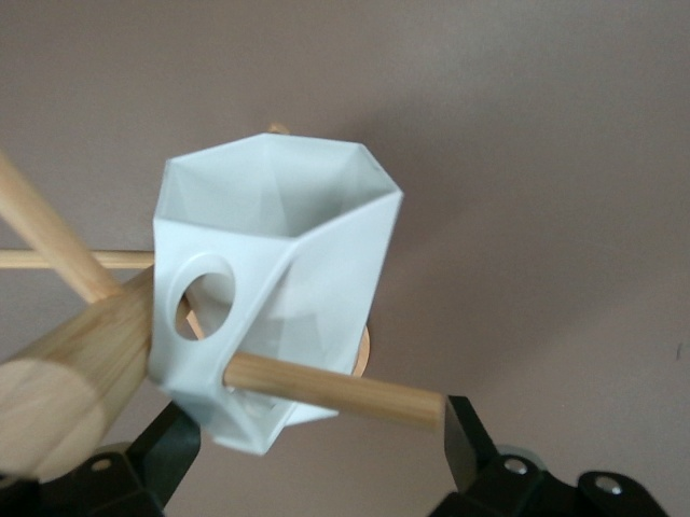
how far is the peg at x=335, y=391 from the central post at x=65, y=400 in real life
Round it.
2 inches.
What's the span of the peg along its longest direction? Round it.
2 inches.
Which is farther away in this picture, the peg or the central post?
The peg.
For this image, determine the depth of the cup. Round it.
4 inches.
